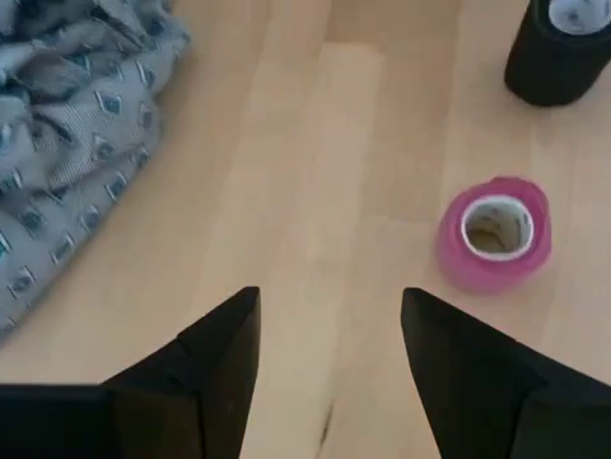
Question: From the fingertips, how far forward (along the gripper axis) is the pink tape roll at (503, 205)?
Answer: 3.3 in

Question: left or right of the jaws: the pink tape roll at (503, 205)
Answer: right

